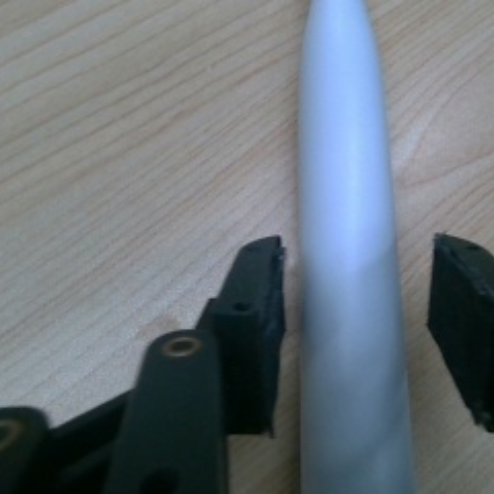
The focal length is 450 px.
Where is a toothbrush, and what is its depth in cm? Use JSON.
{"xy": [357, 460], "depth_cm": 8.4}
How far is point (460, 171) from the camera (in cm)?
13.6
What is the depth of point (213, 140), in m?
0.13
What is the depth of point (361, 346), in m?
0.09
